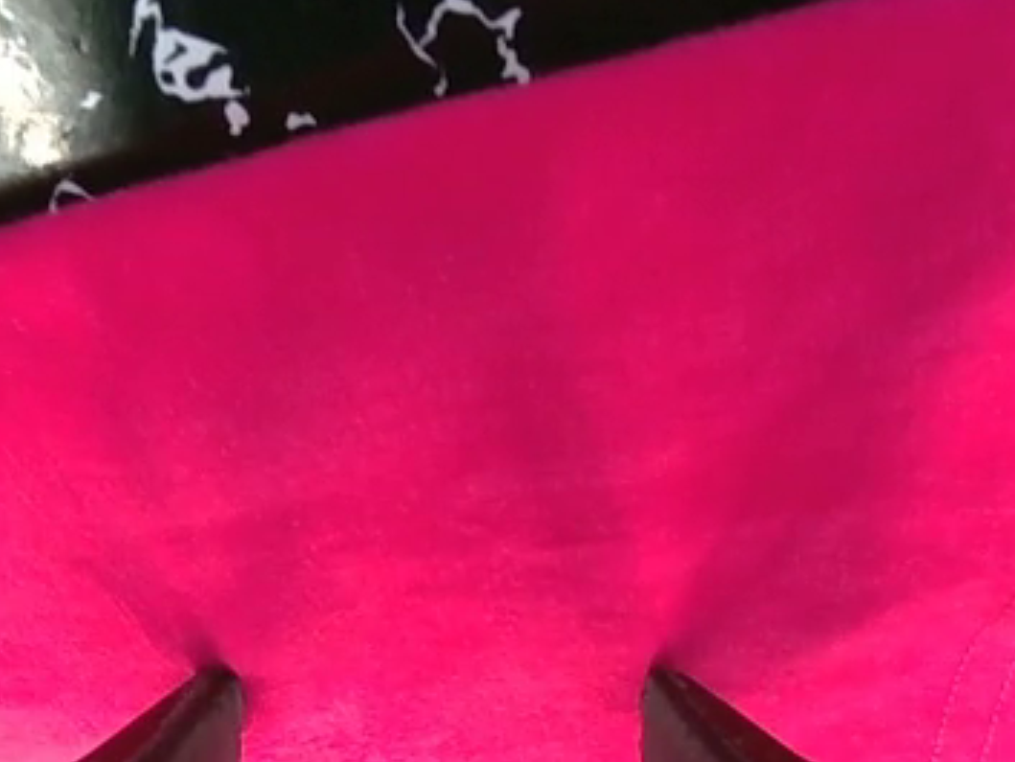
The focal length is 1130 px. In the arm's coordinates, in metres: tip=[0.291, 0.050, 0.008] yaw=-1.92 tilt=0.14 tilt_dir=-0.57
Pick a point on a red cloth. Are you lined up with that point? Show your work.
Red cloth: pixel (869, 357)
Spot straight below the gripper: (435, 696)
Gap right in the picture ≈ 0.044 m
Gap up in the picture ≈ 0.053 m
Picture right, in the arm's axes = (cos(yaw), sin(yaw)) = (cos(-1.92), sin(-1.92)) = (-0.342, -0.940)
Picture up, in the arm's axes = (-sin(yaw), cos(yaw)) = (0.940, -0.342)
Move = gap right * picture right + gap up * picture up = 0.044 * (-0.342, -0.940) + 0.053 * (0.940, -0.342) = (0.035, -0.059) m
New position = tip + move = (0.291, 0.050) + (0.035, -0.059) = (0.326, -0.009) m
Length of the move = sqrt(0.035^2 + (-0.059)^2) = 0.069 m
Lined up (within 0.02 m)? 0.069 >= 0.02, so no
